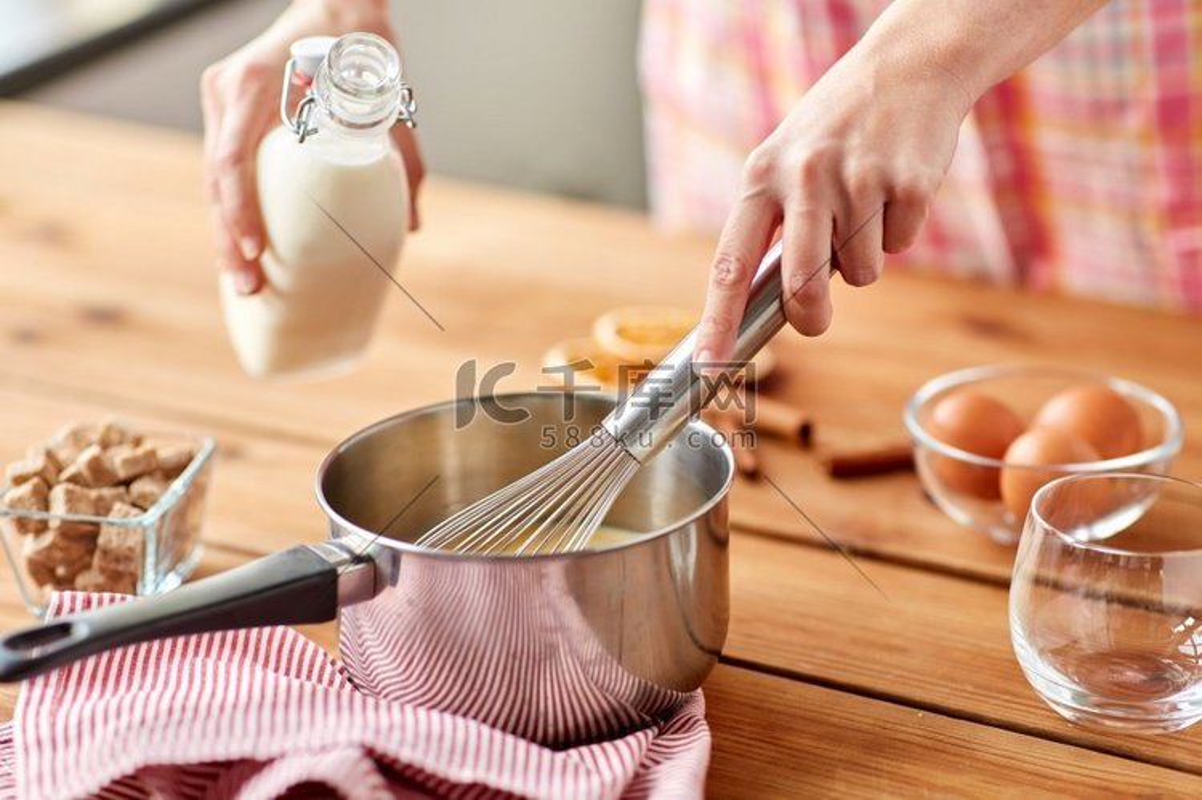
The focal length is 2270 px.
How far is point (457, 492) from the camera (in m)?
1.09
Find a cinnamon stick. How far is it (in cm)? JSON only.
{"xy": [869, 460], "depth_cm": 122.2}
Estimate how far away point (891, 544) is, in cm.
115.4
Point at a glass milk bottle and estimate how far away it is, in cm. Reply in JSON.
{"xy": [327, 210], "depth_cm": 113.3}
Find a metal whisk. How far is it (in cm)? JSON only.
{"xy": [609, 452], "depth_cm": 102.3}
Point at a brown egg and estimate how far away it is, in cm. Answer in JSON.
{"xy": [1095, 419], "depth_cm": 118.3}
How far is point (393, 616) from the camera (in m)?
0.96
